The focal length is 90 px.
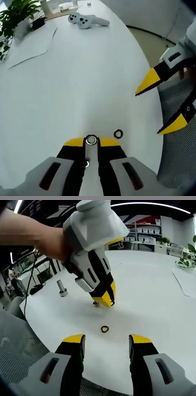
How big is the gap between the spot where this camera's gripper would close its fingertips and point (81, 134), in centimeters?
4.6

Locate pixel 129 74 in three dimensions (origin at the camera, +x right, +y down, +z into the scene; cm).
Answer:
(7.9, -5.9, 20.1)

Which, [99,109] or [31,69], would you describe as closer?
[99,109]

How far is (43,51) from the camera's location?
0.749ft

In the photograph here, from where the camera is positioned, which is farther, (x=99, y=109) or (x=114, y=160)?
(x=99, y=109)

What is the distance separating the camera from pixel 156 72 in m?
0.098

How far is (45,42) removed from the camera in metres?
0.246

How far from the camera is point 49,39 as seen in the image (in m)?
0.252

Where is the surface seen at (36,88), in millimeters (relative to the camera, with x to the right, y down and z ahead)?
(-161, -26, 187)

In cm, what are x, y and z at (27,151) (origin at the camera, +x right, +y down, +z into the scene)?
(-18.1, 14.0, 13.7)

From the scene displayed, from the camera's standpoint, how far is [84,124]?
16.6 centimetres

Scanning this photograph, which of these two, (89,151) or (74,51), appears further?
(74,51)

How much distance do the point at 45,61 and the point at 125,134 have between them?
0.292m

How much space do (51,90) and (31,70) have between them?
0.405 feet

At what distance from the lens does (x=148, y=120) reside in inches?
6.64

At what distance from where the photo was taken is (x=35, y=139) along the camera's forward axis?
0.150 m

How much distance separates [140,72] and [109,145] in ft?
0.649

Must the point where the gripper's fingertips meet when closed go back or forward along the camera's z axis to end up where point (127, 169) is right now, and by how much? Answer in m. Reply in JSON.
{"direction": "back", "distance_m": 0.080}

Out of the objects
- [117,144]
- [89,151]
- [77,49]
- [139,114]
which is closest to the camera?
[117,144]

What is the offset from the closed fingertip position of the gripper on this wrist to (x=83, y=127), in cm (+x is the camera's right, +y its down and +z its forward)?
(-1.5, 0.6, 4.1)

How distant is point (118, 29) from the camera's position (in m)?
0.272

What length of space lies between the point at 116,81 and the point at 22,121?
266mm

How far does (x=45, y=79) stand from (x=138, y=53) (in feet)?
0.929

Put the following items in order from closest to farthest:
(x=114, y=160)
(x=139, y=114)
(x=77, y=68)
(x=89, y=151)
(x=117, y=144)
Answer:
1. (x=114, y=160)
2. (x=117, y=144)
3. (x=89, y=151)
4. (x=139, y=114)
5. (x=77, y=68)

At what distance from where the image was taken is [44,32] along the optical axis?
0.930 feet

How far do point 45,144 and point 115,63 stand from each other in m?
0.259

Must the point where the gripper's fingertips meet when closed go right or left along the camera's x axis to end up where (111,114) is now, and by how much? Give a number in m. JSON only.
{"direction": "right", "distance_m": 0.041}
